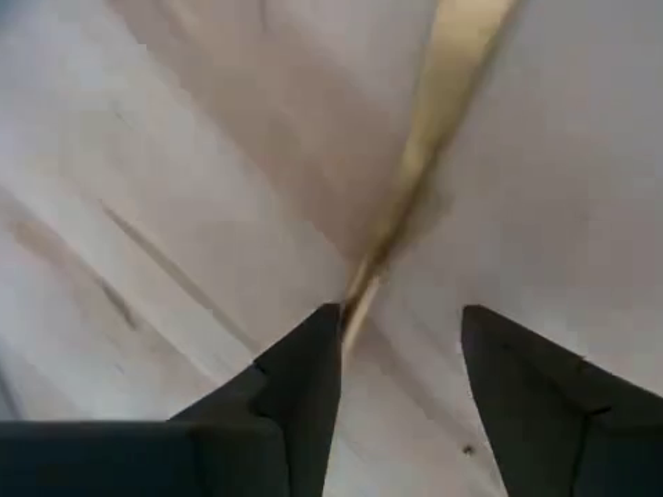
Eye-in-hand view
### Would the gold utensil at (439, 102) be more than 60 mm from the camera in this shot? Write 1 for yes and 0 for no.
1

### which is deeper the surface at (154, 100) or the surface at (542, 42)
surface at (154, 100)

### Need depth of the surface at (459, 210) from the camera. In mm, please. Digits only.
101

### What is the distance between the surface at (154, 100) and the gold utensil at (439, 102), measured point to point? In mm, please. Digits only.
66

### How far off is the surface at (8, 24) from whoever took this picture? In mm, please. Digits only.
108

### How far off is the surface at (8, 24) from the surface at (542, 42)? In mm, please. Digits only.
119

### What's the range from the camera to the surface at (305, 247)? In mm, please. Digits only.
112

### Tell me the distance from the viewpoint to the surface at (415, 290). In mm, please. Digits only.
110

